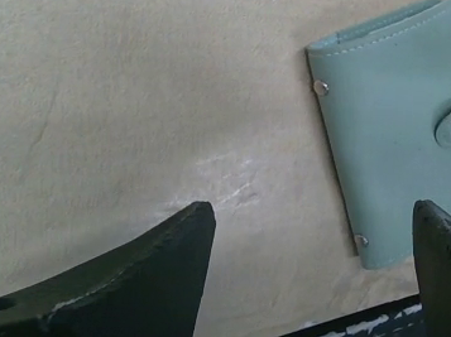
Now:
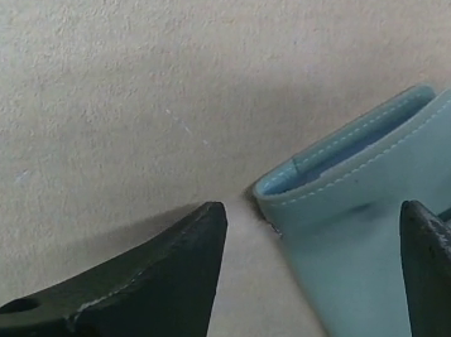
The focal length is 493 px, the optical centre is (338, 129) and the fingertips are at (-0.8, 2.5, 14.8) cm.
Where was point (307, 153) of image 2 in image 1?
[347, 31]
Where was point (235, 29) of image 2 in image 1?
out of view
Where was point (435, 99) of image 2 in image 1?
out of view
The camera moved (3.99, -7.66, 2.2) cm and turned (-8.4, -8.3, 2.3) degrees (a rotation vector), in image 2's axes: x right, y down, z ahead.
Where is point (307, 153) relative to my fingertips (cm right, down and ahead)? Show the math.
Match in image 1: (347, 31)
Lens distortion: small
Corrected for the turn = (347, 31) rotated by (8.4, 8.3, -2.3) degrees = (415, -51)
Shift in y = -51 − 153 = -204 px
Pixels from centre = -51 − 129 = -180 px
Depth = (focal length × move down − pixels from centre × move ahead) / shift = (493 × (-7.66) − (-180) × 2.2) / (-204) = (-3776.38 − (-396)) / (-204) = -3380.38 / (-204) = 16.6 cm
Right of the camera = (x − centre x) × depth / focal length = (307 − 338) × 16.6 / 493 = -1.0 cm
Down from the camera = (y − centre y) × depth / focal length = (153 − 129) × 16.6 / 493 = 0.8 cm
Offset = (right, down, depth) − fingertips = (-1.0, 0.8, 16.6) − (-0.8, 2.5, 14.8) = (-0.2, -1.7, 1.8) cm
Would the fingertips close on that exact spot? no
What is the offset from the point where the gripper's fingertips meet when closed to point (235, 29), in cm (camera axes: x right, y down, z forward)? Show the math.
Match in image 1: out of view, so can't triangulate
Depth ≈ 14.4 cm
Right of the camera = (x − centre x) × depth / focal length = (235 − 338) × 14.4 / 493 = -3.0 cm
Down from the camera = (y − centre y) × depth / focal length = (29 − 129) × 14.4 / 493 = -2.9 cm
Offset = (right, down, depth) − fingertips = (-3.0, -2.9, 14.4) − (-0.8, 2.5, 14.8) = (-2.2, -5.4, -0.4) cm
Would the fingertips close on that exact spot? no
